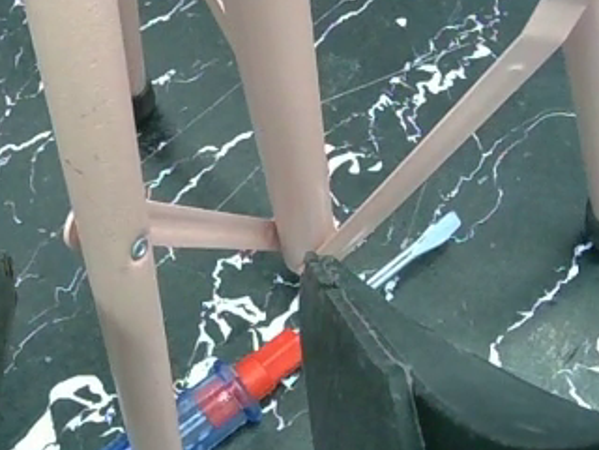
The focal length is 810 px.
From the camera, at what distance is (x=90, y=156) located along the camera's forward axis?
158mm

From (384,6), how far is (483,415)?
0.310 m

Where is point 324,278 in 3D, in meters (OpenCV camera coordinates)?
(0.004, 0.008, 0.130)

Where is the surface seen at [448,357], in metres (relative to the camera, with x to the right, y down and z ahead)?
(0.017, 0.015, 0.099)

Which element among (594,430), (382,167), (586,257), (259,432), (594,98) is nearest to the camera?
(594,430)

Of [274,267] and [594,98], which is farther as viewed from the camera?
[274,267]

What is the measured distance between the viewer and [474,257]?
1.009ft

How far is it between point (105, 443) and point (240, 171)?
0.387 ft

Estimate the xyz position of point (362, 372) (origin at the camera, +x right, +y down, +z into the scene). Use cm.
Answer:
(0.7, 1.7, 9.7)

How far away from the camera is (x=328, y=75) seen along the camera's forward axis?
35.0 centimetres

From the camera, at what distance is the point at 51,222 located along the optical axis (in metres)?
0.326

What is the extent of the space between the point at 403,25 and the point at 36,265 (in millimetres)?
188

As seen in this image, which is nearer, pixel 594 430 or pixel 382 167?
pixel 594 430

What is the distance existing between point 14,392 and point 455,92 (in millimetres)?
211

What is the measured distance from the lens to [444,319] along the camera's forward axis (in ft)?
0.974

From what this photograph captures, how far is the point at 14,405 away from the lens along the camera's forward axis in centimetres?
29.2

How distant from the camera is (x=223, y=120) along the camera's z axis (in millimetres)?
343

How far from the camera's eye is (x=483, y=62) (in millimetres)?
348

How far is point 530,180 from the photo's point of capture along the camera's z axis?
32.1 centimetres

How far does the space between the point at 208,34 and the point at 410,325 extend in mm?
280

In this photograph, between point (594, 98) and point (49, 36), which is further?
point (594, 98)

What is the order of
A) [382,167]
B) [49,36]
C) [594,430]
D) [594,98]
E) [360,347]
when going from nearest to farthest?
1. [594,430]
2. [360,347]
3. [49,36]
4. [594,98]
5. [382,167]

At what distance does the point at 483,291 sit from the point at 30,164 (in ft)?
0.628
